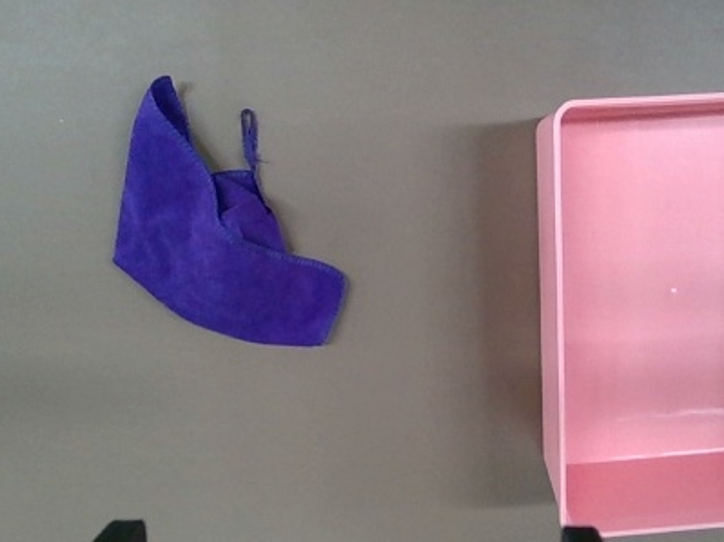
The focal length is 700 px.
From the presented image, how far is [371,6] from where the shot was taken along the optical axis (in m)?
0.54

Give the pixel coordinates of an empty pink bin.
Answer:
(548, 300)

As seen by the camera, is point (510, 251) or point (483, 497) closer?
point (510, 251)

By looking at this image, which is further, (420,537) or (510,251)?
(420,537)

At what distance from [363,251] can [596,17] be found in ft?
0.85

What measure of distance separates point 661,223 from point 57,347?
0.51 m

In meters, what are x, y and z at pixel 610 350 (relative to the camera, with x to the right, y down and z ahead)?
(0.211, 0.068, 0.583)

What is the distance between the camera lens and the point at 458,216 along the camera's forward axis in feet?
1.86

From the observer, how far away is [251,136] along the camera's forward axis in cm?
56.1

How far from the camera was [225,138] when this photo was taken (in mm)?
563

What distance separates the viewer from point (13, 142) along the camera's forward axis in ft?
1.87

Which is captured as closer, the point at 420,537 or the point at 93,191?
the point at 93,191

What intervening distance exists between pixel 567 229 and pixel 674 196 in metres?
0.09

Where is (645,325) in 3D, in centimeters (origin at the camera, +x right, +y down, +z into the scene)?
(23.9, 4.6, 57.7)

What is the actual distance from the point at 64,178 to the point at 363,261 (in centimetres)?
24.7

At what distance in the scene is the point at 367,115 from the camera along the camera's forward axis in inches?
21.86

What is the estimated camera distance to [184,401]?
0.61 metres

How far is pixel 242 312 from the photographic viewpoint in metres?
0.58
